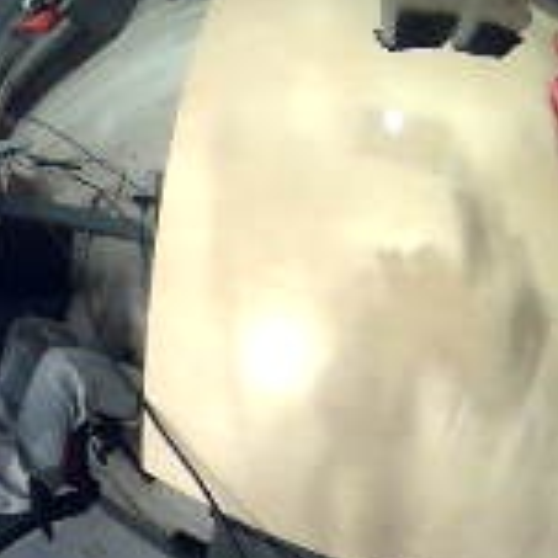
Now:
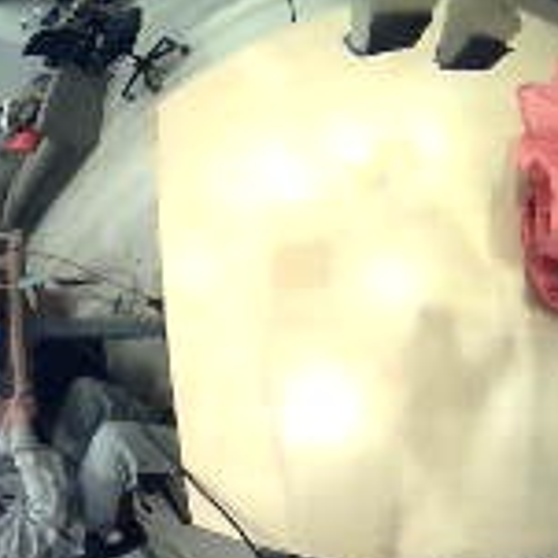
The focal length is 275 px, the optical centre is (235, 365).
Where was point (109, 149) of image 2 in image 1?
[131, 39]
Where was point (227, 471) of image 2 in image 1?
[210, 409]
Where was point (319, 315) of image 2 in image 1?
[422, 209]
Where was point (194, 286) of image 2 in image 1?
[223, 133]
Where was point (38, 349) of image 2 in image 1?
[3, 227]
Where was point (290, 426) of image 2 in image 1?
[331, 362]
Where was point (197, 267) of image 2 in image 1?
[235, 111]
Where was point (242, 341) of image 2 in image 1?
[284, 218]
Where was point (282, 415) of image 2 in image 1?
[324, 343]
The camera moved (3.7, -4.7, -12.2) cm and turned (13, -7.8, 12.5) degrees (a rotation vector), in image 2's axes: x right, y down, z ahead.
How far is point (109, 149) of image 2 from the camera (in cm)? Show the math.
Match in image 1: (131, 39)
Lens distortion: too large to triangulate
Depth by eye ≈ 190.9 cm
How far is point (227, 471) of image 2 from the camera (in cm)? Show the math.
Match in image 1: (210, 409)
Lens distortion: small
With the camera's turn undone = (210, 409) rotated by (-13, 7.8, -12.5) degrees = (265, 477)
Shift in x = 265 - 227 = 38 px
Pixels from centre = 265 - 235 = 30 px
Depth = (focal length · move right - pixels from centre · move ahead) / shift = (275 · 3.7 - 30 · (-12.2)) / 38 = (1017.5 - (-366)) / 38 = 1383.5 / 38 = 36.4 cm
